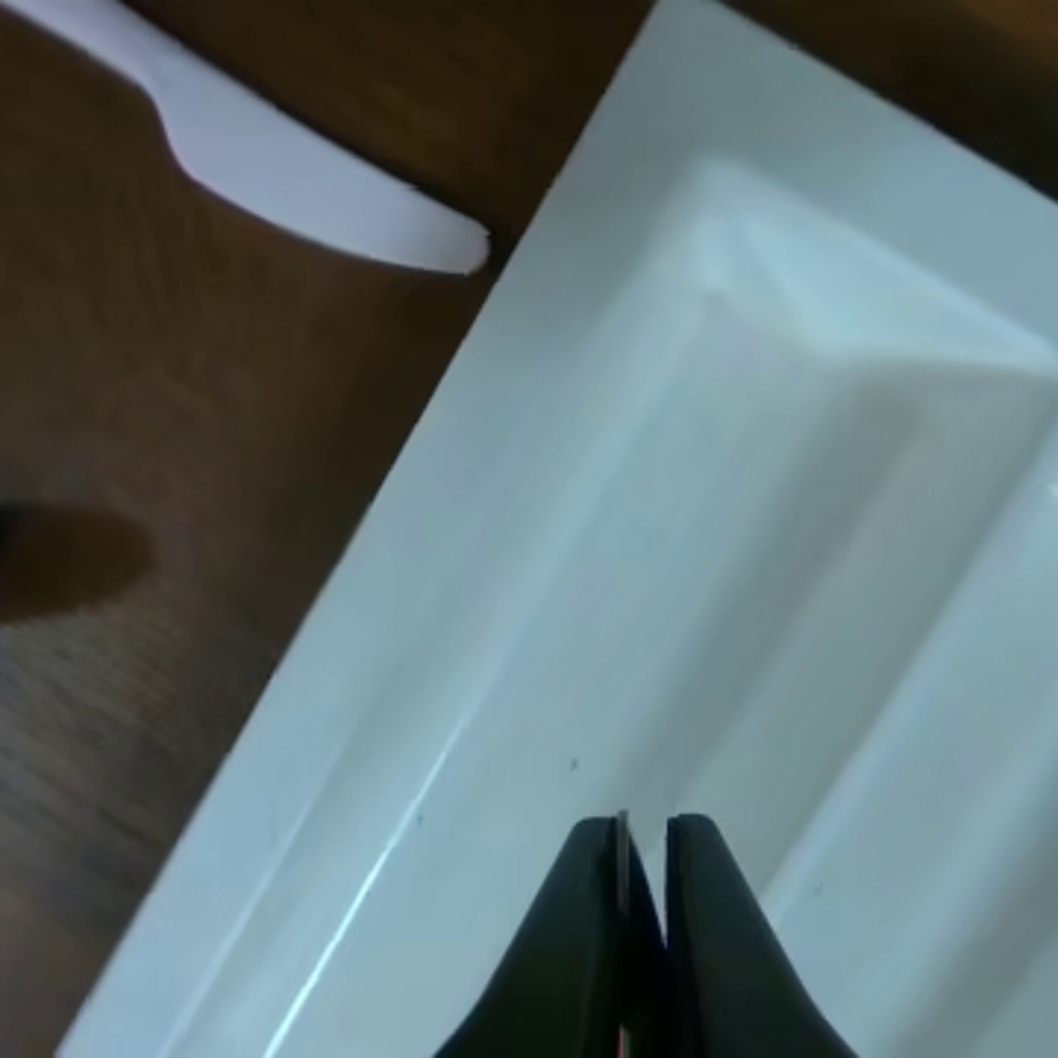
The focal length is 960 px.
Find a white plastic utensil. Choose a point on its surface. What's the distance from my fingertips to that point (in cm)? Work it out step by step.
Where the fingertips would meet: pixel (645, 869), depth ≈ 9.5 cm
White plastic utensil: pixel (251, 151), depth ≈ 20.9 cm
Forward = object depth − fingertip depth = 20.9 − 9.5 = 11.4 cm
Right of the fingertips ≈ -8.8 cm
Down from the fingertips ≈ -11.7 cm
Distance = √(forward² + right² + down²) = √(11.4² + (-8.8)² + (-11.7)²) = 18.6 cm
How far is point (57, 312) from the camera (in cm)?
21.3
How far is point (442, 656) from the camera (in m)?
0.211
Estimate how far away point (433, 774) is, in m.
0.213
